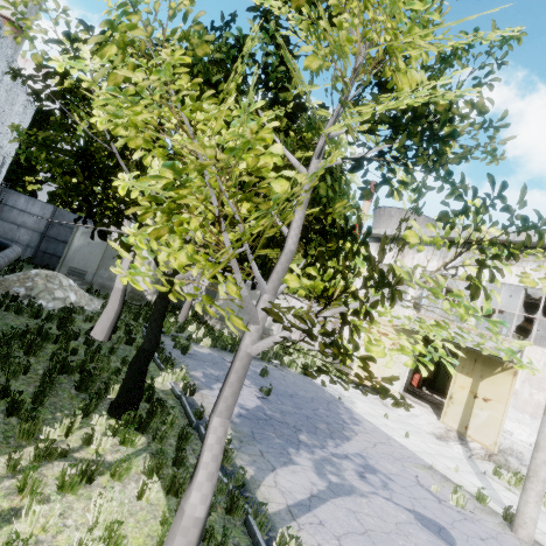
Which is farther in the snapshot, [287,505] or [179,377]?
[179,377]

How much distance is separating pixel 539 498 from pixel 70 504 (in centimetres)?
1117

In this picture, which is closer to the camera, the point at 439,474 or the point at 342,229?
the point at 342,229

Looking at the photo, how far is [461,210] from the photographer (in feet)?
11.3

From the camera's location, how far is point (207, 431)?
4464mm

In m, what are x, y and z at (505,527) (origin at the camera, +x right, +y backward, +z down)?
(6.13, -10.76, 6.63)

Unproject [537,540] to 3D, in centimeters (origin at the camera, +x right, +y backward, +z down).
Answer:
(691, -1072, 691)

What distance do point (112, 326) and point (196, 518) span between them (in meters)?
10.3

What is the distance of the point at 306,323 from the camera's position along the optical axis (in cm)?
352

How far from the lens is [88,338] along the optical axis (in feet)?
39.1

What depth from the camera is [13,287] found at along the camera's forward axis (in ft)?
48.1

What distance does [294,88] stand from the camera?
558cm

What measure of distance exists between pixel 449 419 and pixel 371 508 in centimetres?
1260

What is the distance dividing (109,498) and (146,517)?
627 millimetres

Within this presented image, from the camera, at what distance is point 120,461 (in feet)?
20.7

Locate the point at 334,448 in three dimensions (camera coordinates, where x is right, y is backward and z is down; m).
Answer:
(1.77, -11.57, 5.04)

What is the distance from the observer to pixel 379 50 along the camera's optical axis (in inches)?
153

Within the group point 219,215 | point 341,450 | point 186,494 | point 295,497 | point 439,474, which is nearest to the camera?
point 219,215

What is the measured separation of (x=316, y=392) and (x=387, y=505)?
27.7 ft

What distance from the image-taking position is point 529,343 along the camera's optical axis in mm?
2835

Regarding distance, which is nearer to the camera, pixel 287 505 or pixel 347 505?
pixel 287 505

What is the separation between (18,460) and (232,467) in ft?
13.1

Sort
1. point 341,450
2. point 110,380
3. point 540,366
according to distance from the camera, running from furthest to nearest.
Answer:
point 540,366
point 341,450
point 110,380
